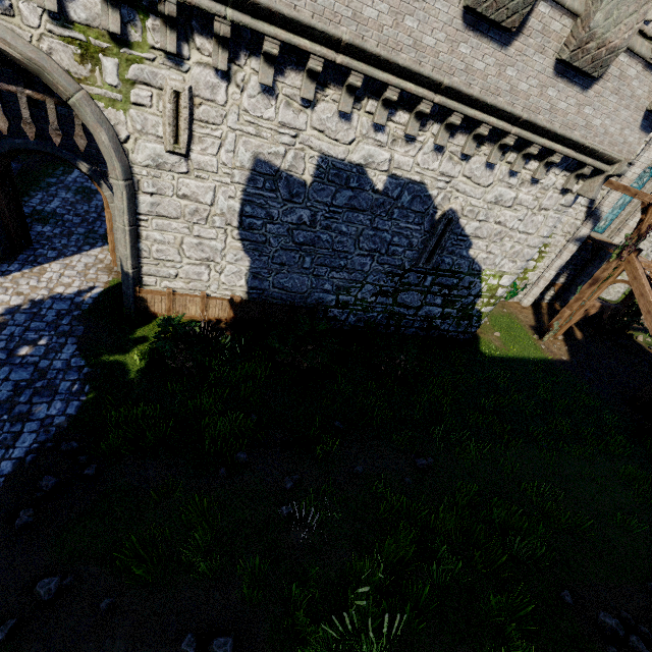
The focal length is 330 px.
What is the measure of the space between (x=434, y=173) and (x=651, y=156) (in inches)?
542

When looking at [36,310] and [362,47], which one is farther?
[36,310]

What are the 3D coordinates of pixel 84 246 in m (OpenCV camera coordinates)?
(-9.32, -3.08, 12.55)

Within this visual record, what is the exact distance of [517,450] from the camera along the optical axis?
10719 millimetres

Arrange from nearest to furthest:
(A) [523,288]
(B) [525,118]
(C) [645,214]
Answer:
1. (B) [525,118]
2. (C) [645,214]
3. (A) [523,288]

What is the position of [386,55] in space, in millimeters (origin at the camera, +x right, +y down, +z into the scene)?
(1358, -6061, 7305)

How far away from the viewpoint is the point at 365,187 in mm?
9773

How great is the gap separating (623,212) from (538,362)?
10.4 metres

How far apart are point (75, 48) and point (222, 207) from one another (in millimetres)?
4034

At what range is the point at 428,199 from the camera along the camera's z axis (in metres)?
10.5

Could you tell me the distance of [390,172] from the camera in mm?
9641

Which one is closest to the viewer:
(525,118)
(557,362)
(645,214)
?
(525,118)

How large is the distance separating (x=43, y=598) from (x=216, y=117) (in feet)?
32.1

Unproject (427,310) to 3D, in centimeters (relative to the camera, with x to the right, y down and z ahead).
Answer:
(432, -67, 1391)

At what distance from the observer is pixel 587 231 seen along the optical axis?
17812 mm

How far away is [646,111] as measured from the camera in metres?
9.73

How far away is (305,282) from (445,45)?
7.26 meters

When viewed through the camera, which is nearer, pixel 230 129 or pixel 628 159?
pixel 230 129

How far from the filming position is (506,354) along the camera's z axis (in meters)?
15.9

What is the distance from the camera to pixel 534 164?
34.6 feet

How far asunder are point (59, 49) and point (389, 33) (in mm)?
6764

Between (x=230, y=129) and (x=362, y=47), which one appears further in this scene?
(x=230, y=129)

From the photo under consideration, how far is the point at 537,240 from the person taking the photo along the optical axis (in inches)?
502
